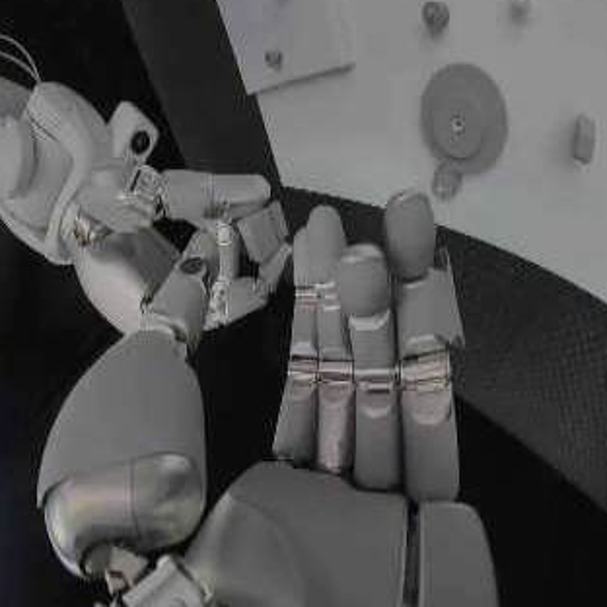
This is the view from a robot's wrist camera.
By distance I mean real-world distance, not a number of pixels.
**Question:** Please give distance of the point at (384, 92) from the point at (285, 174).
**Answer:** 180 mm

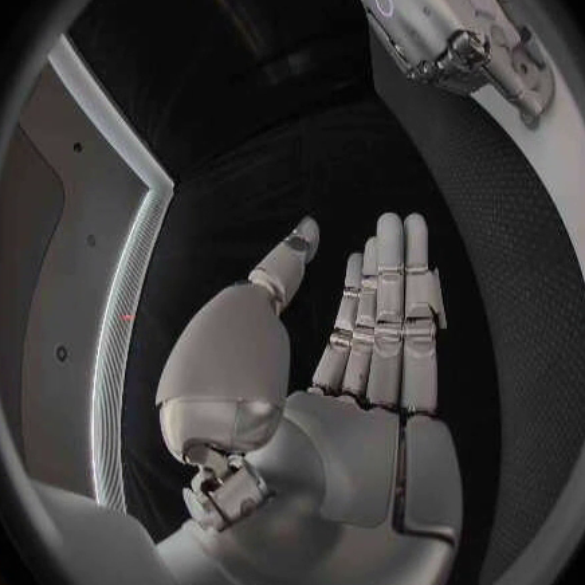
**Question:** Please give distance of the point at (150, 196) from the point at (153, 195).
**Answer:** 33 mm

